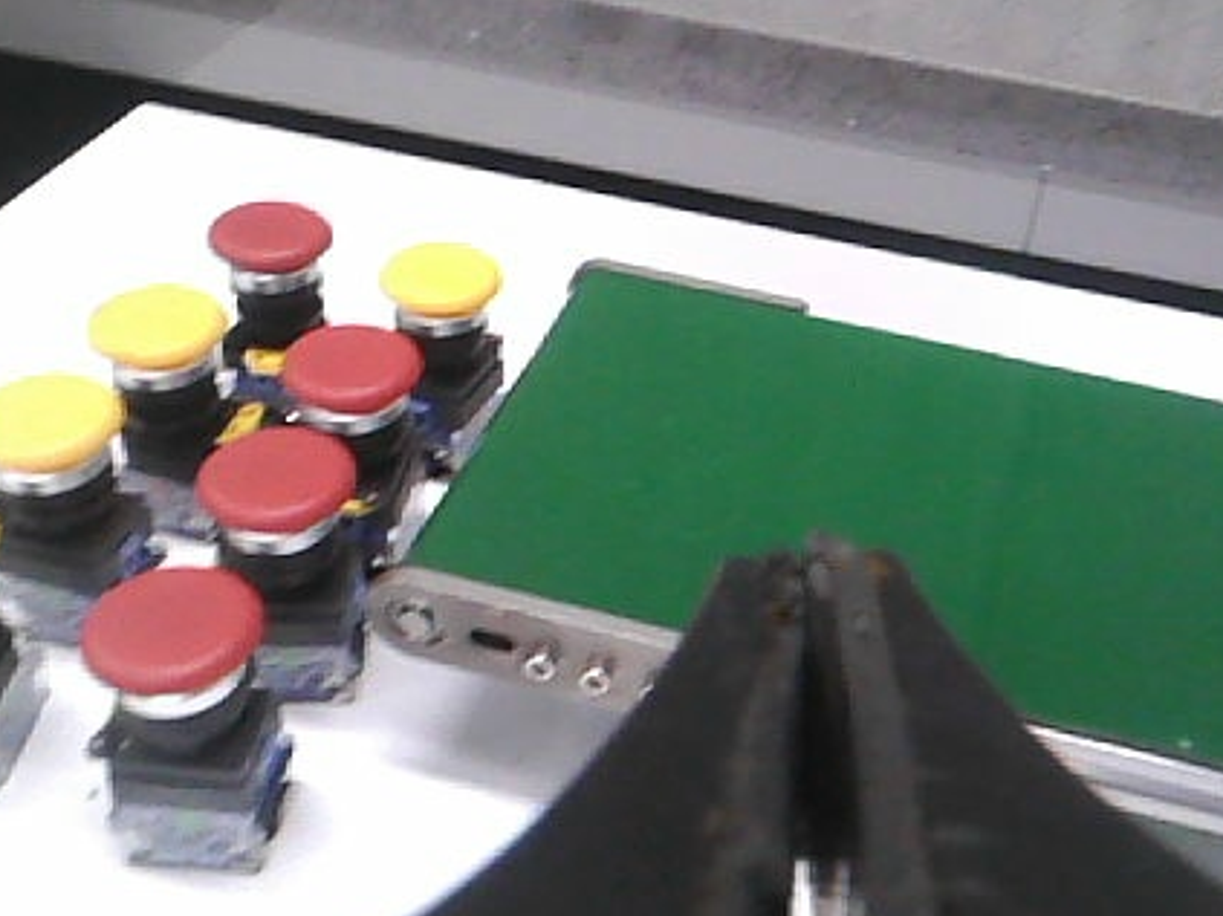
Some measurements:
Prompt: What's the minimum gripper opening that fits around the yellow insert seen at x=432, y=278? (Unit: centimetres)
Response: ~4 cm

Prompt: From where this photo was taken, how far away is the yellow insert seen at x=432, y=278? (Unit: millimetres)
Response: ~446 mm

